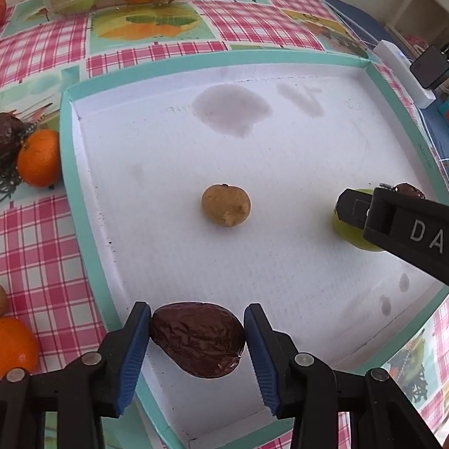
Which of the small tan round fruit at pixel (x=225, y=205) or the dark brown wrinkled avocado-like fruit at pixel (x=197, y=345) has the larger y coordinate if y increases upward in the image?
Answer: the small tan round fruit
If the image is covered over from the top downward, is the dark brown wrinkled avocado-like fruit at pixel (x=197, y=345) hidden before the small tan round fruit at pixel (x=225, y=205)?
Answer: no
